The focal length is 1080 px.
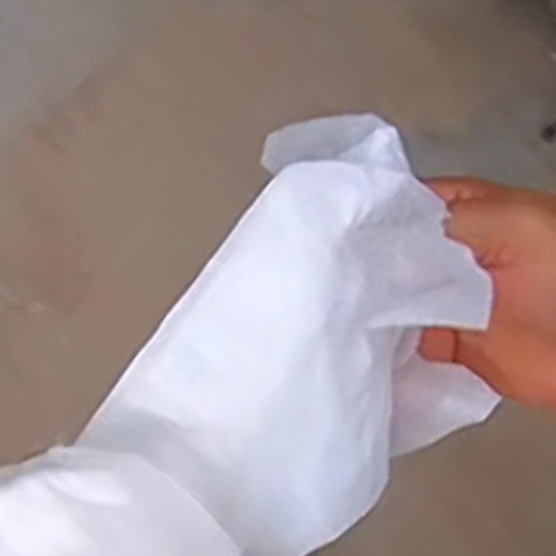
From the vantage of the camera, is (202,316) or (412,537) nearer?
(202,316)

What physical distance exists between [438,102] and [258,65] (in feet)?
0.996

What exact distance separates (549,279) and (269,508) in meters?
0.128

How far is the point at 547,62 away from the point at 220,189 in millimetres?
570

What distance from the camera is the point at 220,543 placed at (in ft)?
1.262

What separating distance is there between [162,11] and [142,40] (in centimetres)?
6.1

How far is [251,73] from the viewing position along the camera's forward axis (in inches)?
70.95

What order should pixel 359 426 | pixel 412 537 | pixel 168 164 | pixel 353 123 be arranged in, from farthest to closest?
pixel 168 164 > pixel 412 537 > pixel 353 123 > pixel 359 426

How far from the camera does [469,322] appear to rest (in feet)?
1.106

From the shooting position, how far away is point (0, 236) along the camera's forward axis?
5.231 feet

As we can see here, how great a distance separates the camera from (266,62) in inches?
71.14

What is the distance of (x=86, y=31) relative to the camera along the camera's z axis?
69.73 inches

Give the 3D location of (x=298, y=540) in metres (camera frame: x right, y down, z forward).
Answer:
(0.008, 0.096, 0.389)

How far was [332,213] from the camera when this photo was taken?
0.374m

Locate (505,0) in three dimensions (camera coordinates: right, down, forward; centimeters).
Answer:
(36.0, -43.8, 178.6)

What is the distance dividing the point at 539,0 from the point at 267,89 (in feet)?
1.473

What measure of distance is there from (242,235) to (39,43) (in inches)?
57.76

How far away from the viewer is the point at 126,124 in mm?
1745

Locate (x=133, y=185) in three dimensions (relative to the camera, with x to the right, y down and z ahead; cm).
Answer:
(-22.9, -14.6, 171.9)

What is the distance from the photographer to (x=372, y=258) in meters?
0.359

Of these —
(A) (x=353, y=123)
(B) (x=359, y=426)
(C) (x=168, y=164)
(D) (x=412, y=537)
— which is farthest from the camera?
(C) (x=168, y=164)

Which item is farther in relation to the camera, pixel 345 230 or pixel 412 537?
pixel 412 537
